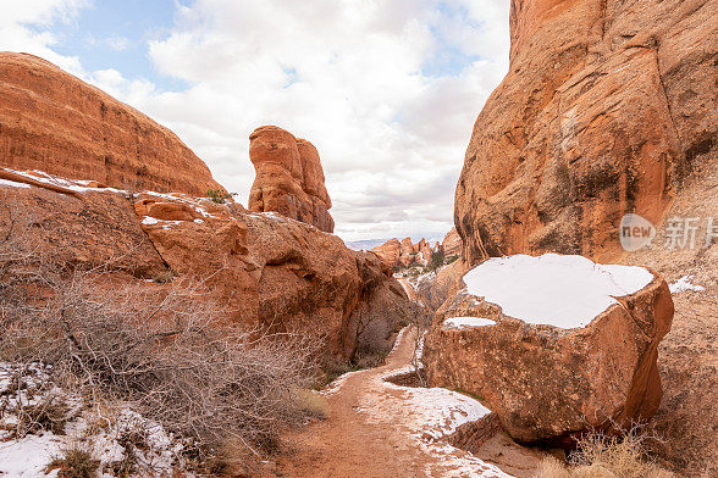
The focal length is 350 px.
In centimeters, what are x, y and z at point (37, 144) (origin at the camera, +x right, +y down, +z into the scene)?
(-1227, -371, 1549)

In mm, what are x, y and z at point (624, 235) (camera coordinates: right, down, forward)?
(8563, -91, 10327)

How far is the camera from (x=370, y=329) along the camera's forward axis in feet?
57.5

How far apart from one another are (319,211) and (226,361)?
34822 mm

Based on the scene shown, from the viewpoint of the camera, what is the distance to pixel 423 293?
75.4 feet

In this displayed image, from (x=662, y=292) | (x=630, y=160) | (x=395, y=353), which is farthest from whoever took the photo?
(x=395, y=353)

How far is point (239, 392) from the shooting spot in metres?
4.78

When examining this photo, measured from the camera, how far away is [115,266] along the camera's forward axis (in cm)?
733

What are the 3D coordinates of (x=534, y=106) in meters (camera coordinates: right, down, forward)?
(7.52, -5.61, 14.04)

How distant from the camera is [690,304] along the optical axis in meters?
7.17

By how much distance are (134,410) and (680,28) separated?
16.7 m

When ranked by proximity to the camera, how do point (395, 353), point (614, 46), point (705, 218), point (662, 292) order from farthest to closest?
point (395, 353) → point (614, 46) → point (705, 218) → point (662, 292)

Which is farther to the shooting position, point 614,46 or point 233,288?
point 614,46

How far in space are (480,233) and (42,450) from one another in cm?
1457

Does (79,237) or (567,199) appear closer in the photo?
(79,237)

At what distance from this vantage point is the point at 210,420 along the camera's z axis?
412 cm

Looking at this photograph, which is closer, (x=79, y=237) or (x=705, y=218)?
(x=79, y=237)

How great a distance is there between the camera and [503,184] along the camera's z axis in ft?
47.6

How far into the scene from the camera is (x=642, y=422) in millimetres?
5495

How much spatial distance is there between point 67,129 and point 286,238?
1207cm

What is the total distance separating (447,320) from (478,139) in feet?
39.3

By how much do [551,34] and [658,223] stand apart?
9658mm

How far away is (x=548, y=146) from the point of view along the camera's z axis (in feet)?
41.2
